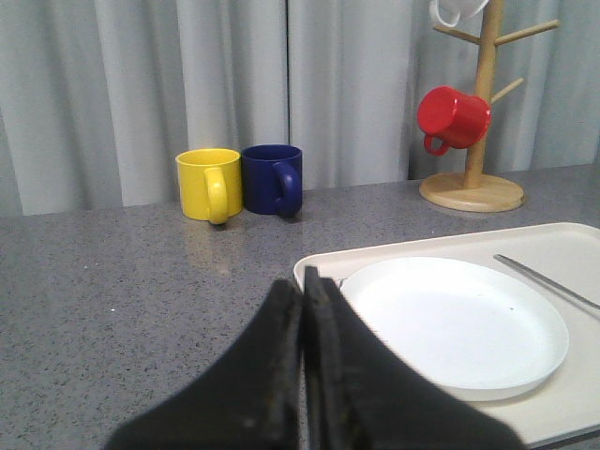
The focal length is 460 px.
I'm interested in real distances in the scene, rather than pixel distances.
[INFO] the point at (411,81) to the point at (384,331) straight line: 44.7 centimetres
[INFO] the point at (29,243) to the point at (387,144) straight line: 52.6 centimetres
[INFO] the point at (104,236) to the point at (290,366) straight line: 56.5 centimetres
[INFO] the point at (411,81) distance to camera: 71.4 centimetres
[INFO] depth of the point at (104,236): 58.9 centimetres
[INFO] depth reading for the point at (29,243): 57.5 centimetres
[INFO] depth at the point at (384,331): 39.8 centimetres
